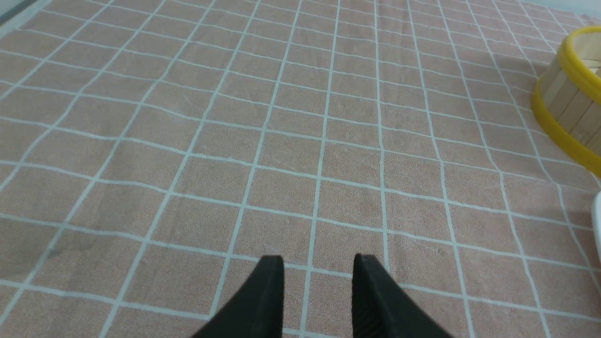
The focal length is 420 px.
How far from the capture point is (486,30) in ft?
1.89

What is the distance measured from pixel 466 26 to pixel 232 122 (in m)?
0.39

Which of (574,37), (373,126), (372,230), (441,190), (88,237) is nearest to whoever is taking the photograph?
(88,237)

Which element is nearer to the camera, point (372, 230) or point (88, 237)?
point (88, 237)

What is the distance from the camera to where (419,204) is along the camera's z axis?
311 mm

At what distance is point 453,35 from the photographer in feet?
1.79

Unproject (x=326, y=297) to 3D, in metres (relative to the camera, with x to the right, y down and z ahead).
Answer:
(0.013, 0.071, 0.244)

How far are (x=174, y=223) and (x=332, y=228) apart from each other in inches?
3.99

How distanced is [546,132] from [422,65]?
143mm

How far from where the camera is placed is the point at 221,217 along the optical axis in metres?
0.27

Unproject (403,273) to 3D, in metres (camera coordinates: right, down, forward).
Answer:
(0.062, 0.062, 0.265)

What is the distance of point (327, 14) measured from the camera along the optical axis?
52.8 cm

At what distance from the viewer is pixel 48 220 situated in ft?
0.83

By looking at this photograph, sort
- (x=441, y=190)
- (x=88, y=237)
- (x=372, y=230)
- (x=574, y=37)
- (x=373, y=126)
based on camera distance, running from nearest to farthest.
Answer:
1. (x=88, y=237)
2. (x=372, y=230)
3. (x=441, y=190)
4. (x=373, y=126)
5. (x=574, y=37)

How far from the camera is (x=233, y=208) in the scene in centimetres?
28.1

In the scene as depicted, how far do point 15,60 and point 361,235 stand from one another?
12.73 inches

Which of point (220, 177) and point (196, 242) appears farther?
point (220, 177)

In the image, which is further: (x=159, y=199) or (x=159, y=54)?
(x=159, y=54)

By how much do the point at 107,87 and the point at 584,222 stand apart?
39.6 cm

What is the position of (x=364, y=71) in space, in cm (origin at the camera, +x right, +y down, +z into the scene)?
(6.3, -10.7, 44.0)

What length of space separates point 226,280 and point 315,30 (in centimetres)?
34.1

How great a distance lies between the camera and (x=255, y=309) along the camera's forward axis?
3.35 inches

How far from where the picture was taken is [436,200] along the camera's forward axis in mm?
317
